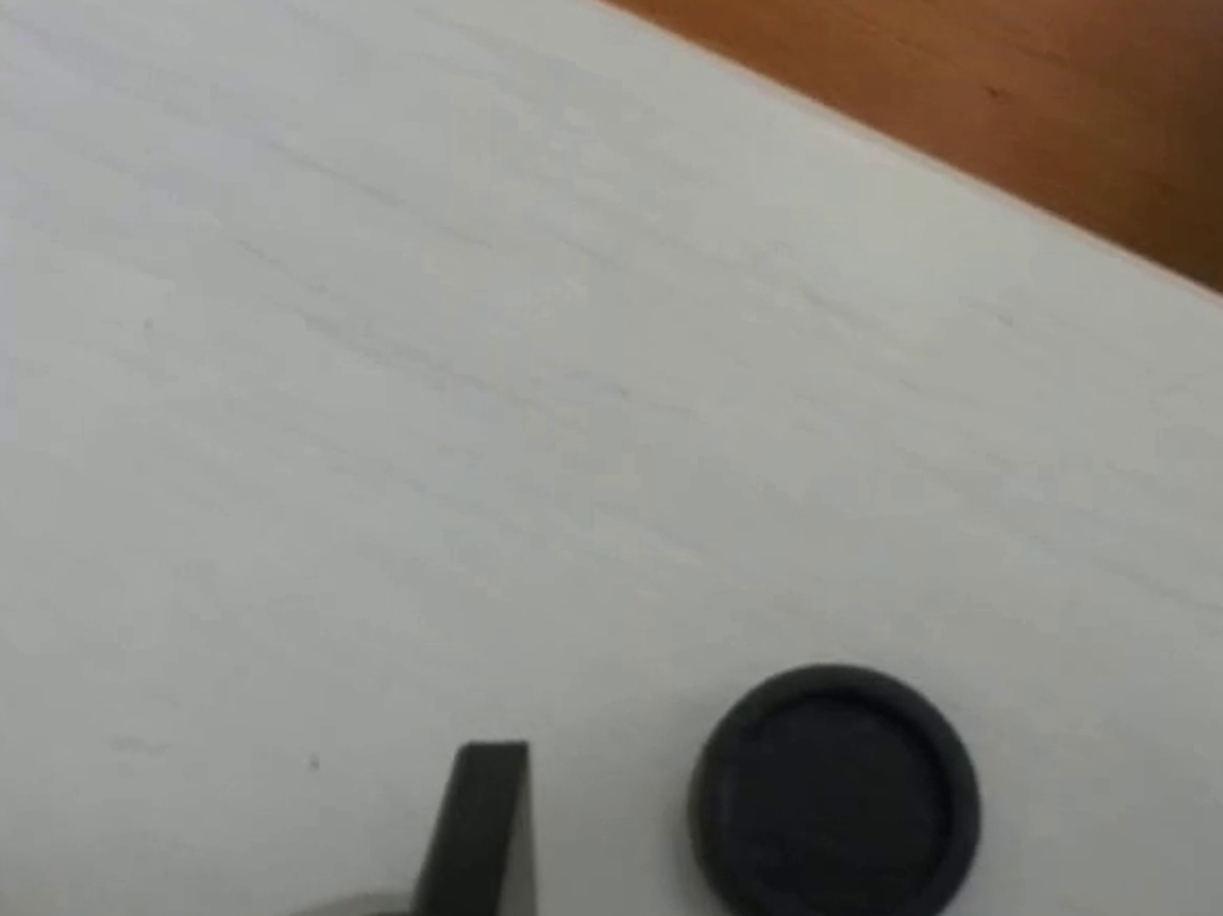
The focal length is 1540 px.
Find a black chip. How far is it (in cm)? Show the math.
Location: (839, 805)
Edge pixels: (690, 808), (980, 808)
Apparent span = 980 - 690 = 290 px
Real span ~ 3.2 cm
Depth = focal length * real span / apparent span = 1540 * 3.2 / 290 = 17.0 cm
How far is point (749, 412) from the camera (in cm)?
18.5
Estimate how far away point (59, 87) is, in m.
0.188
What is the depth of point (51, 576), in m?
0.171
